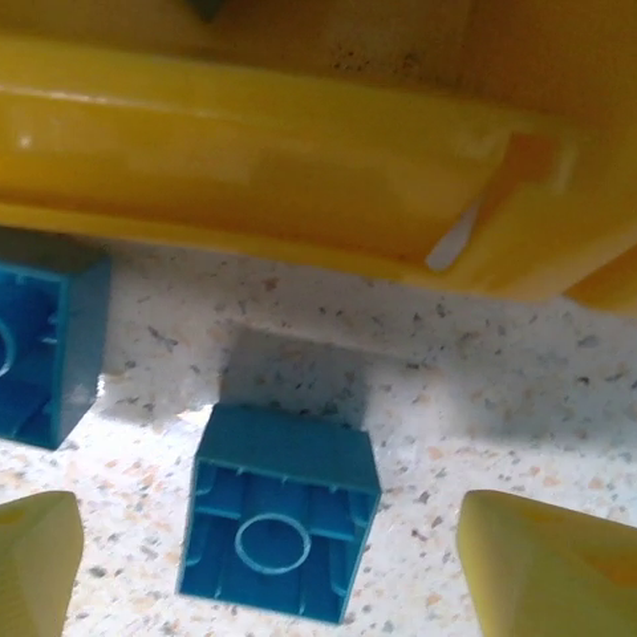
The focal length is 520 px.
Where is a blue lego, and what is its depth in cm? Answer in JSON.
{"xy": [287, 485], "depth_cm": 9.3}
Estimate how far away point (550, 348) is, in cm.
9.9
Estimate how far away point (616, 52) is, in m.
0.04
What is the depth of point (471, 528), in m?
0.09
